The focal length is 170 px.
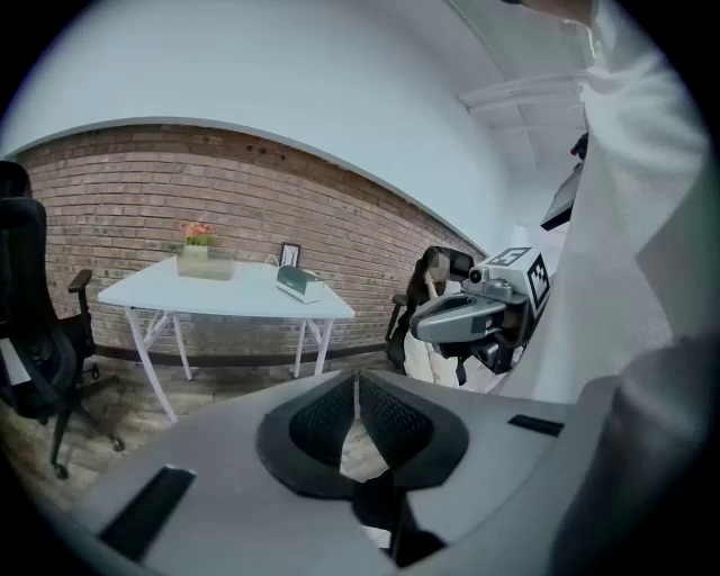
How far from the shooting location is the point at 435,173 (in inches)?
46.68

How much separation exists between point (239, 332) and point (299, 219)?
0.825 m

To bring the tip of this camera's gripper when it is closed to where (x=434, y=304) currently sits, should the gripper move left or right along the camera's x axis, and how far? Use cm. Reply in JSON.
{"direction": "right", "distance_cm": 8.8}

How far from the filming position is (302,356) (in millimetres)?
1268

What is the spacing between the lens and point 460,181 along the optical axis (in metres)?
1.371

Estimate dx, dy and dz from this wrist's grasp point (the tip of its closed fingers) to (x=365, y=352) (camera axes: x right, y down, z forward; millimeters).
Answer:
(62, 586, 1497)

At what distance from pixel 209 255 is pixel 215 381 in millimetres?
918

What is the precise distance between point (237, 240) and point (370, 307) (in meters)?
1.103

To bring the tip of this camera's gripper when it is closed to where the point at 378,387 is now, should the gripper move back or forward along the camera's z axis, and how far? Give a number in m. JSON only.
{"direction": "back", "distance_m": 0.022}

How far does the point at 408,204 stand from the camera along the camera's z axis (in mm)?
1310

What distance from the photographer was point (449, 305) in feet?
0.666

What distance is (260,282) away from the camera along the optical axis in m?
0.610

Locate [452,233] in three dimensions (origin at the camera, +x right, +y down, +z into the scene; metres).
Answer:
(1.086, -0.625, 1.749)

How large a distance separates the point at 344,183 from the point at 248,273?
0.806 meters

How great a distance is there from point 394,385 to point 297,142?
105.6 centimetres

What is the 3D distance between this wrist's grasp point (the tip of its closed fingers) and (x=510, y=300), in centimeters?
16.6

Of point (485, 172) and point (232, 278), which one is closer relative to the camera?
point (232, 278)

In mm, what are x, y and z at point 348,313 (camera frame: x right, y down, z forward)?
(-33, 85, 560)

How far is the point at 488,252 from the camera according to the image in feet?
7.085

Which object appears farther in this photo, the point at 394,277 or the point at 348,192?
the point at 394,277

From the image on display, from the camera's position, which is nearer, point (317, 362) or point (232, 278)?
point (232, 278)

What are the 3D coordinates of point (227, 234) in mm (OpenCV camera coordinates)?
(-705, -290, 767)

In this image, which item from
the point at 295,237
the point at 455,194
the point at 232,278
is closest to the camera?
the point at 232,278

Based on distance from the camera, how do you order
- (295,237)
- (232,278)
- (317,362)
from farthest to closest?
1. (295,237)
2. (317,362)
3. (232,278)

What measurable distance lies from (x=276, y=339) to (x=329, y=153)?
1.232m

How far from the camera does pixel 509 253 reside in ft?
0.600

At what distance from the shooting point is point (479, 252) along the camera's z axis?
226.9 centimetres
